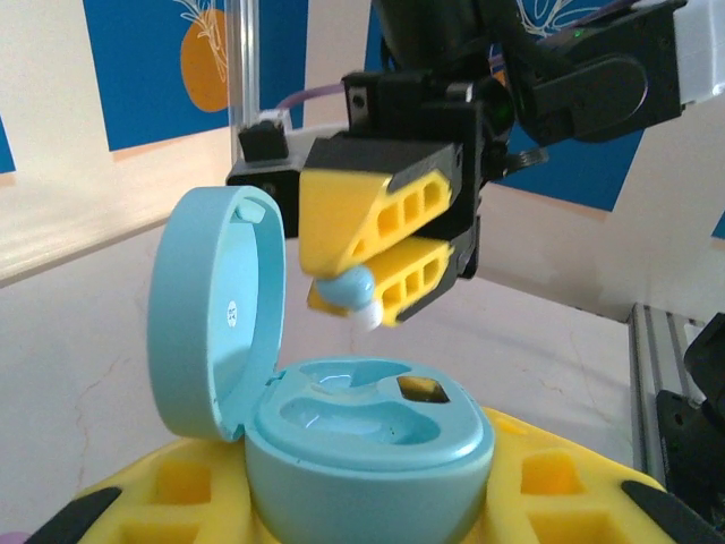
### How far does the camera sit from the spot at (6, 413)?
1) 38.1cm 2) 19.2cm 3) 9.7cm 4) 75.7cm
1

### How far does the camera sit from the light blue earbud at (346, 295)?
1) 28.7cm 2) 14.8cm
2

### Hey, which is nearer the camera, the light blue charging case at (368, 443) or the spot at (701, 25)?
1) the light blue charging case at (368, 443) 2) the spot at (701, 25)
1

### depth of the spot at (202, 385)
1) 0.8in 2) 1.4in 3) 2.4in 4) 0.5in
3

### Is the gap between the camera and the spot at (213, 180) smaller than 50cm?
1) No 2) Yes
1

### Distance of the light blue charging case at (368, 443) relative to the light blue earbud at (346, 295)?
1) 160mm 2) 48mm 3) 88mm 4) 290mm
3

